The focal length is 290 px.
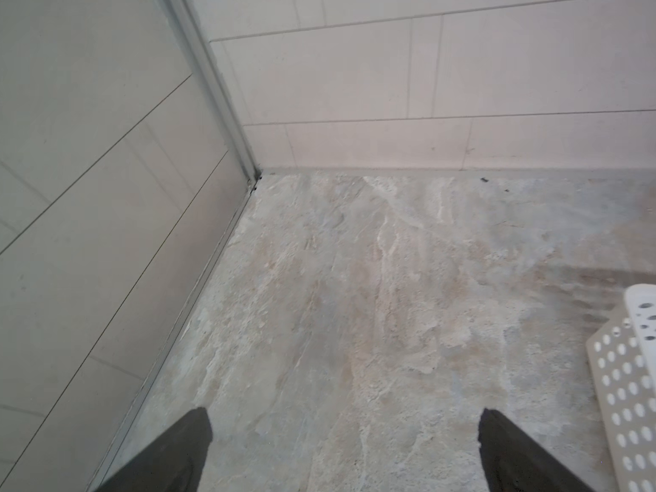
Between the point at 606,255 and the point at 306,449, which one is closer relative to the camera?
the point at 306,449

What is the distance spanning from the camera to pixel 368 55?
397 millimetres

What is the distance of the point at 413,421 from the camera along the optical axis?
265 mm

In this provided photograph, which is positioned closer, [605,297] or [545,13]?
[605,297]

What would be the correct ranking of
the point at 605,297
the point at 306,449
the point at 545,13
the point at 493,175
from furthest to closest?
the point at 493,175 → the point at 545,13 → the point at 605,297 → the point at 306,449

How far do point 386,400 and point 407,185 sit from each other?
0.302 m

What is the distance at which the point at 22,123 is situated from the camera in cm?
27.5

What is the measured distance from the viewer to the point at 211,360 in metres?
0.345

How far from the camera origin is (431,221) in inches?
15.81

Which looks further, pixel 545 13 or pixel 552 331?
pixel 545 13

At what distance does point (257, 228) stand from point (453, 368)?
33.1 cm

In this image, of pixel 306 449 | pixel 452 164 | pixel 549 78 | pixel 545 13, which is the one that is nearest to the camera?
pixel 306 449

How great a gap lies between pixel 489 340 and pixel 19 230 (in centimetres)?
46.0

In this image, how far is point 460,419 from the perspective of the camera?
0.257m

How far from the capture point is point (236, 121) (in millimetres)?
521

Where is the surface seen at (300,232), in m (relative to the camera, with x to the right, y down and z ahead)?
(-0.041, -0.019, 0.438)

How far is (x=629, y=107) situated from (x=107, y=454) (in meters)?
0.765

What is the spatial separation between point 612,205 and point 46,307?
0.668 meters

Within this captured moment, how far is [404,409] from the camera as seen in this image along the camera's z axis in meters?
0.273

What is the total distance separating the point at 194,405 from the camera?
0.318 metres

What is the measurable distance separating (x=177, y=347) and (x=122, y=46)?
0.336 metres

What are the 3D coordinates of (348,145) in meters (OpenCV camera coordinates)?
(0.037, -0.162, 0.497)

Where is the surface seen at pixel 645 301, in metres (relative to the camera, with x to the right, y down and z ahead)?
(0.259, 0.042, 0.212)
